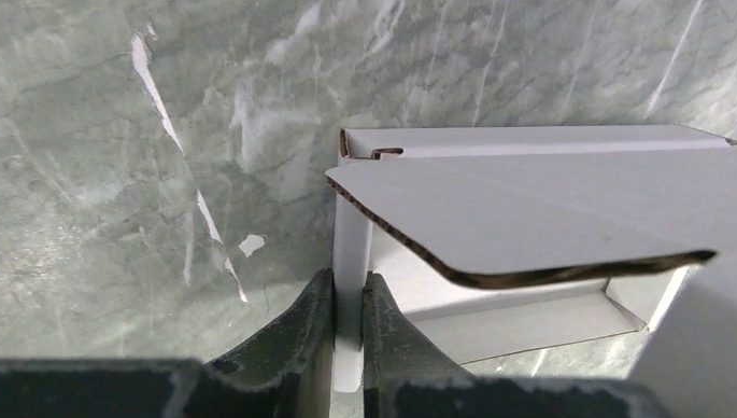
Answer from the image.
What's the distance between the spot at x=367, y=325 and the spot at x=62, y=126?
a) 3.4 in b) 1.7 in c) 0.8 in
a
Can you tell how far the spot at x=507, y=100 is from the camera?
a) 8.9 in b) 13.6 in c) 5.9 in
c
What's the distance to the spot at x=367, y=325 from the camera position?
a) 11.3 in b) 6.6 in c) 3.8 in d) 19.6 in
c
